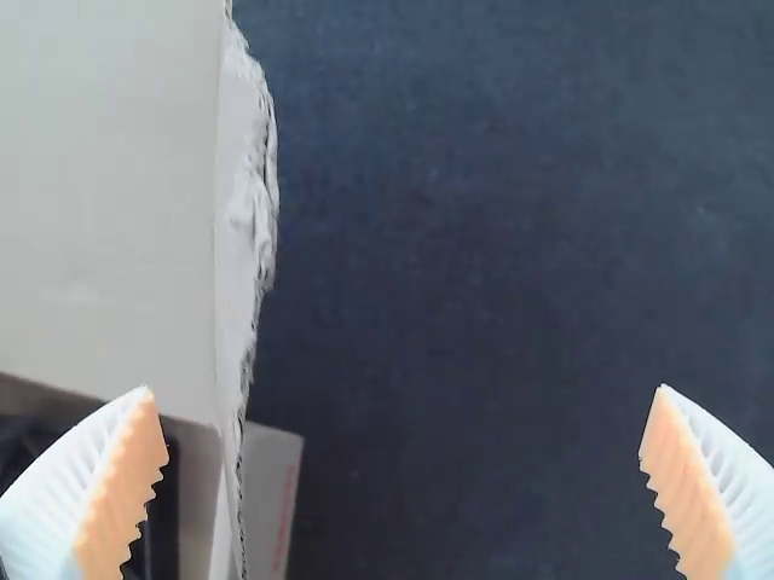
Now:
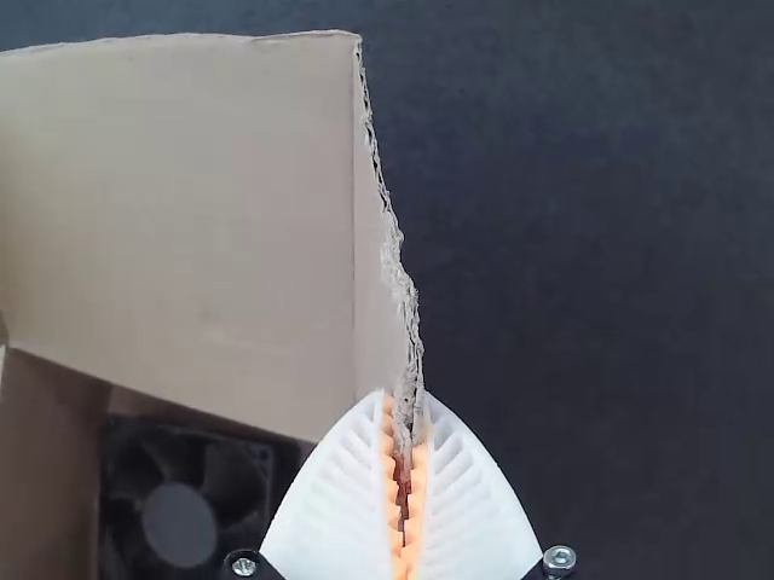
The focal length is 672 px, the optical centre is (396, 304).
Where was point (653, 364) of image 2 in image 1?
[548, 335]
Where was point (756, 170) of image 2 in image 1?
[652, 134]
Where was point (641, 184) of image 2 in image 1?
[526, 152]
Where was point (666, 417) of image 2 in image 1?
[567, 391]
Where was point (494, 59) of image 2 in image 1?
[372, 37]
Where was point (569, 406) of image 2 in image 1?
[458, 384]
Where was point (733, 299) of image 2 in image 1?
[633, 264]
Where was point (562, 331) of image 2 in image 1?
[447, 305]
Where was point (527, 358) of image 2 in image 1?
[410, 335]
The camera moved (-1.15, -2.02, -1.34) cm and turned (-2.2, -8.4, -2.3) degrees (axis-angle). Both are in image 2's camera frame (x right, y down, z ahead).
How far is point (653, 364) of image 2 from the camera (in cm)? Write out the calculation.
Same point in image 1: (548, 335)
Lens distortion: too large to triangulate
Estimated depth ~ 27.4 cm
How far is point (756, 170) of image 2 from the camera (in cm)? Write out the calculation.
Same point in image 1: (652, 134)
Lens distortion: too large to triangulate
Estimated depth ~ 28.0 cm
